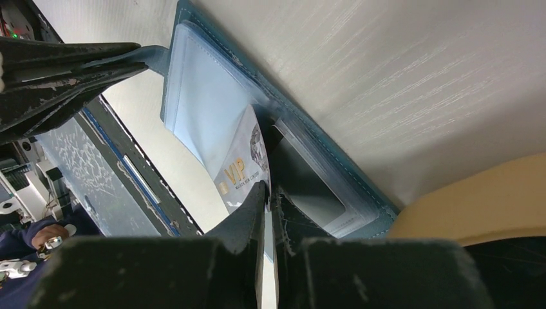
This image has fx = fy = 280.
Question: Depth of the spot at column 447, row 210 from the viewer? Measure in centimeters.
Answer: 8.3 centimeters.

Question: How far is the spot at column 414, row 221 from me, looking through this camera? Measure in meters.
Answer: 0.093 meters.

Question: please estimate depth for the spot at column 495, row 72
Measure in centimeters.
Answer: 8.2 centimeters.

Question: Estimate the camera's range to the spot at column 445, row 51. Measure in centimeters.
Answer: 8.8 centimeters.

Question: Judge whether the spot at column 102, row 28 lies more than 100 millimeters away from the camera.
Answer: Yes.

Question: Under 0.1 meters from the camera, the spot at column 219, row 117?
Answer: No.

